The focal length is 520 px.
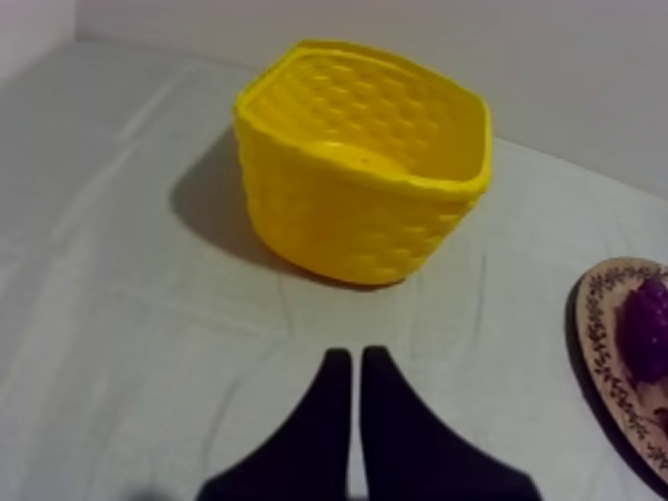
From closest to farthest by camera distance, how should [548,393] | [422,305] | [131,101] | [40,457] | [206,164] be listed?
[40,457]
[548,393]
[422,305]
[206,164]
[131,101]

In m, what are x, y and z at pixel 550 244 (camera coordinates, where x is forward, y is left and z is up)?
(0.530, -0.236, 0.007)

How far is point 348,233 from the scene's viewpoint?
361mm

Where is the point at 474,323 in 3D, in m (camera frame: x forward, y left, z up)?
(0.412, -0.115, -0.060)

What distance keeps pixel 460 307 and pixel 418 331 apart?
0.055 metres

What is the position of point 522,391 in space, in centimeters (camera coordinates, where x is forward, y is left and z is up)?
(36.5, -14.3, -10.7)

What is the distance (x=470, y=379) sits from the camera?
364 millimetres

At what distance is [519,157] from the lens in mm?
679

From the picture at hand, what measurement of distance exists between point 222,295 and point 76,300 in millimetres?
107

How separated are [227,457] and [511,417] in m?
0.202

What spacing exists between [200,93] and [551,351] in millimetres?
488

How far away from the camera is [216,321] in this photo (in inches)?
13.76

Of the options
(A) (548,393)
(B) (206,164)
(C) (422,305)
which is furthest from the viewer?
(B) (206,164)

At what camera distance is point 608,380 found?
0.375 meters

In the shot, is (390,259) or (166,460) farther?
(390,259)

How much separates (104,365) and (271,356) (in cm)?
11.1

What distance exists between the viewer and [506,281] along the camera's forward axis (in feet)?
1.522

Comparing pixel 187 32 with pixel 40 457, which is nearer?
pixel 40 457

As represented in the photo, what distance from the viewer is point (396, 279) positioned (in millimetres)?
413

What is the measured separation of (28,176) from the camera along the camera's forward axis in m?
0.415

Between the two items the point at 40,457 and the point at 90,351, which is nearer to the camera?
the point at 40,457

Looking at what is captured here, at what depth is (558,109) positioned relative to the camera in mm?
667

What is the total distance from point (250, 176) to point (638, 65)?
58.3 centimetres
